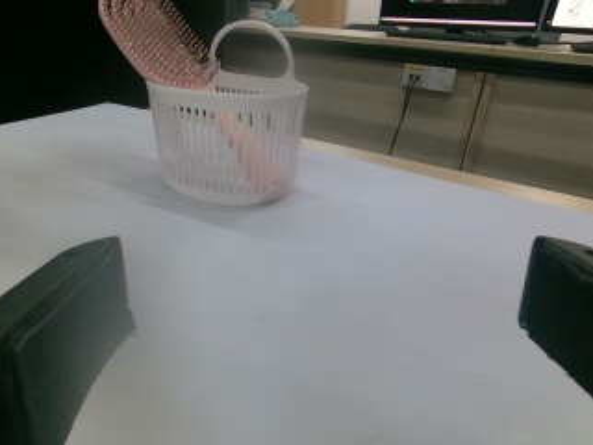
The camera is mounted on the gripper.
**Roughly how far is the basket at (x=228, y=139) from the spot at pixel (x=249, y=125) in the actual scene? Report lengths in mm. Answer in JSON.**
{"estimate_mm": 19}

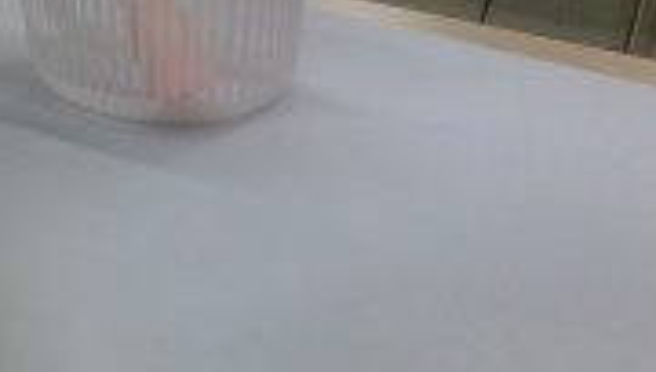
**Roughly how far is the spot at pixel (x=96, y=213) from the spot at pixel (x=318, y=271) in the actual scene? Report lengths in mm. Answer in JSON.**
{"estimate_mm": 83}

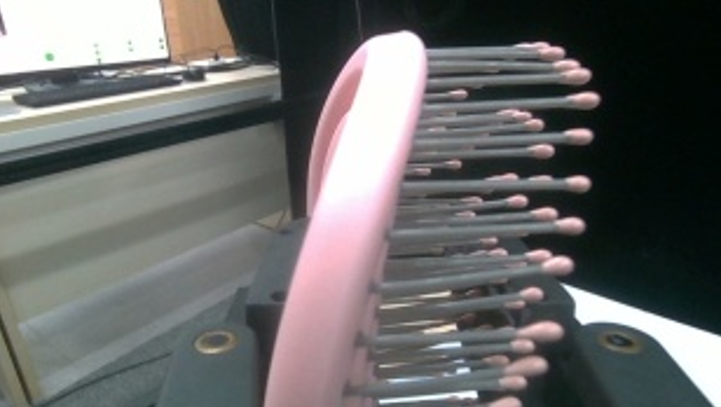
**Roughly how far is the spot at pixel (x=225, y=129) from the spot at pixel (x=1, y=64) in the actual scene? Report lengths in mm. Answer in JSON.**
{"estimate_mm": 718}

